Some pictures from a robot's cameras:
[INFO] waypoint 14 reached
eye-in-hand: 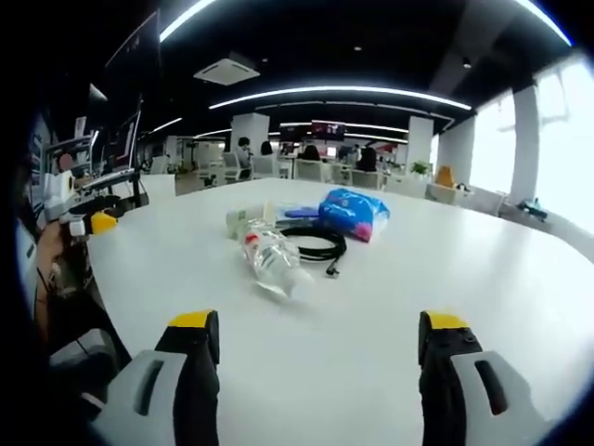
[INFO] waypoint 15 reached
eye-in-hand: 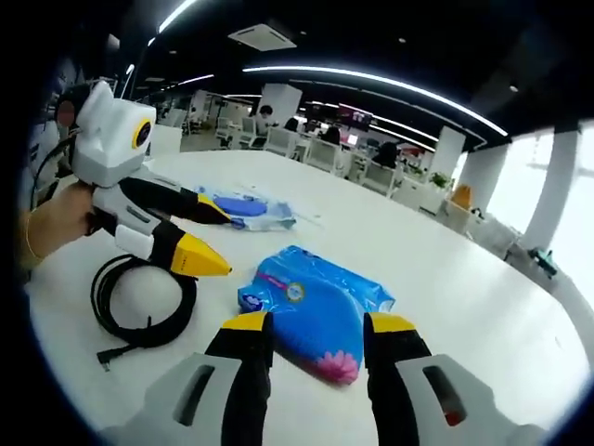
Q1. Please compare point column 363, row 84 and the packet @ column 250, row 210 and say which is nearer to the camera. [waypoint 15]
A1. The packet @ column 250, row 210.

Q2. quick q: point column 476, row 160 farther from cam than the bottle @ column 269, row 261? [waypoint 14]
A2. Yes.

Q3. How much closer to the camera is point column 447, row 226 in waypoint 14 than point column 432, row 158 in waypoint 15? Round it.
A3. 4.0 m.

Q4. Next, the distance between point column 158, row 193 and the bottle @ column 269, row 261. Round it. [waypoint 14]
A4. About 2.4 m.

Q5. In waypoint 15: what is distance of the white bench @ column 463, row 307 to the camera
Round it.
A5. About 0.3 m.

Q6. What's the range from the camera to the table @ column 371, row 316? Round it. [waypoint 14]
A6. About 0.2 m.

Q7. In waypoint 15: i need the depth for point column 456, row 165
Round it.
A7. About 4.2 m.

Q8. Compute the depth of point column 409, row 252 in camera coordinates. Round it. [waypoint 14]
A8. About 0.4 m.

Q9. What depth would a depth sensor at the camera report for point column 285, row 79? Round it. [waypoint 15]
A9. About 4.5 m.

